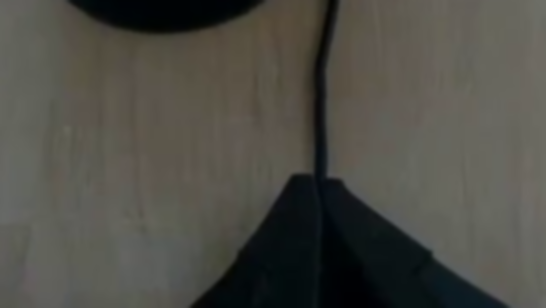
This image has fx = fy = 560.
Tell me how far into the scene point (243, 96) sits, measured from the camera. 0.106 m
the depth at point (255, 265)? 0.071 m
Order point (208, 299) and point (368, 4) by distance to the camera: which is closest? Point (208, 299)
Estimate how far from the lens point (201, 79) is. 0.107 m
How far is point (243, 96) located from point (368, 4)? 0.031 m
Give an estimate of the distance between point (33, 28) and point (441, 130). 0.081 m
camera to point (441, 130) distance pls 0.104 m
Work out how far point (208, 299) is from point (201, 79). 0.053 m
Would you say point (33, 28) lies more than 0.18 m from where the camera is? No
